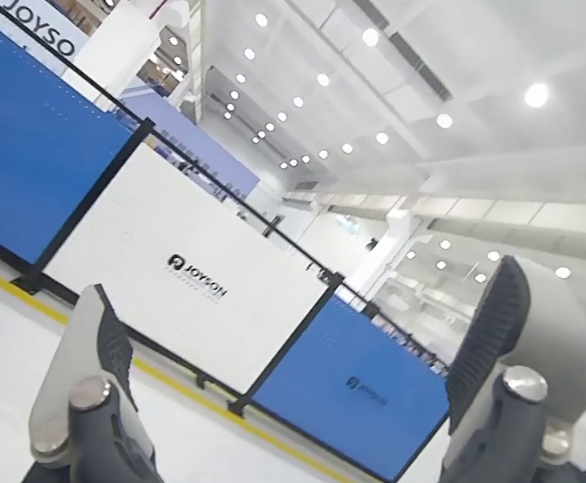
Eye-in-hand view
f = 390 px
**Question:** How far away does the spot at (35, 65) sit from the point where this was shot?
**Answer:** Looking through the camera, the spot at (35, 65) is about 2.05 m away.

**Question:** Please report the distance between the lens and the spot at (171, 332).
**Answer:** From the lens, the spot at (171, 332) is about 2.41 m away.

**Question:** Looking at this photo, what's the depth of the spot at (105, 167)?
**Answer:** From the viewpoint of this photo, the spot at (105, 167) is 2.21 m away.

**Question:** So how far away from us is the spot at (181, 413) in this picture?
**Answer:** The estimated depth of the spot at (181, 413) from the camera is 2.13 m.

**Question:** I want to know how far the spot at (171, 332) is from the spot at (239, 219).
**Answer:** The distance from the spot at (171, 332) to the spot at (239, 219) is 0.80 m.

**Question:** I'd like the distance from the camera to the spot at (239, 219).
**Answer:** Relative to the camera, the spot at (239, 219) sits at a depth of 2.40 m.

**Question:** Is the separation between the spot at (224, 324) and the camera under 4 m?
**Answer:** Yep

